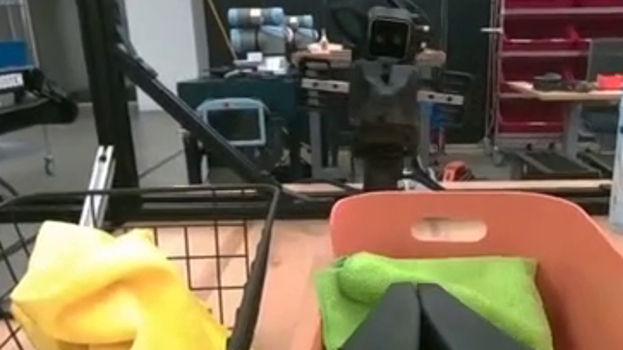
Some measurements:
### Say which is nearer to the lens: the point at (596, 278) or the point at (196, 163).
Weighing the point at (596, 278) against the point at (196, 163) for camera distance, the nearer is the point at (596, 278).

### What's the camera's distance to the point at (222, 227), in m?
Along the camera's viewing axis, the point at (222, 227) is 0.754 m out.

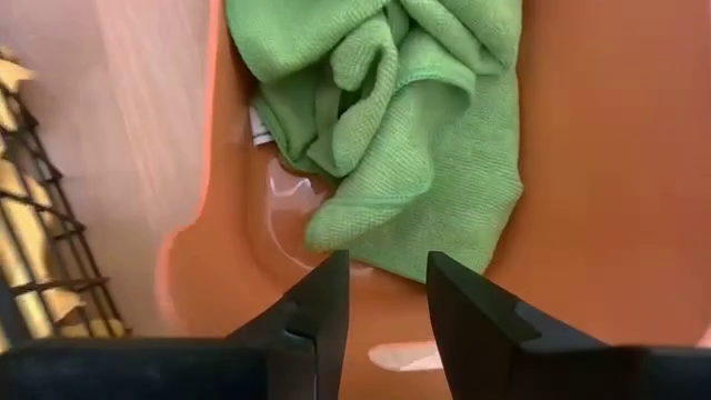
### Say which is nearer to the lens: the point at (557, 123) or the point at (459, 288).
Weighing the point at (557, 123) against the point at (459, 288) for camera distance, the nearer is the point at (459, 288).

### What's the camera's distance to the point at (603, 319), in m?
Along the camera's viewing axis, the point at (603, 319) is 0.155 m out.

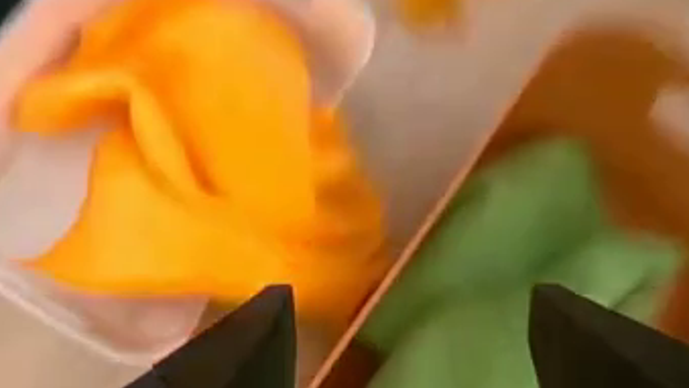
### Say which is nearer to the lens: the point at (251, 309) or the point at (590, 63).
Weighing the point at (251, 309) against the point at (590, 63) for camera distance, the nearer is the point at (251, 309).

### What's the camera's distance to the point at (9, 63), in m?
Along the camera's viewing axis, the point at (9, 63) is 0.285 m out.

